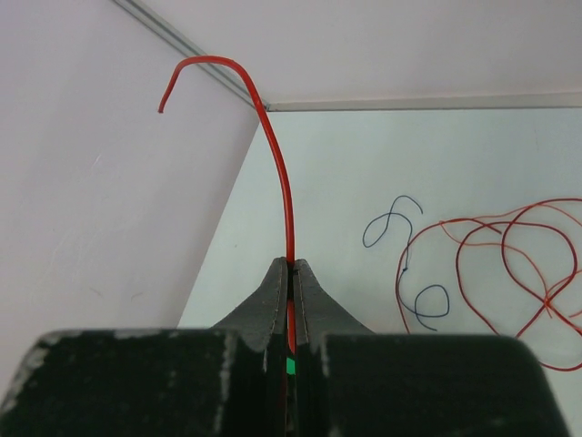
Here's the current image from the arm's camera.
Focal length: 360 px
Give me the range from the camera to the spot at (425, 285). Depth: 0.571 m.
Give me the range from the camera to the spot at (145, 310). Depth: 0.930 m.
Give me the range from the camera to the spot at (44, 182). Depth: 0.718 m.
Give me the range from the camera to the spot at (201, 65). Depth: 0.885 m.
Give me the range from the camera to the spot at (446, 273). Depth: 0.556 m.
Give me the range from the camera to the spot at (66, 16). Depth: 0.687 m.
